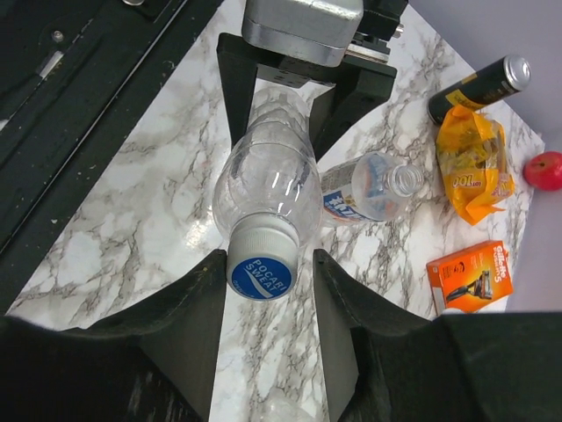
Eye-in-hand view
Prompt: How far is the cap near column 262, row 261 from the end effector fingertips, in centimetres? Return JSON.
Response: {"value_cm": 1.3}

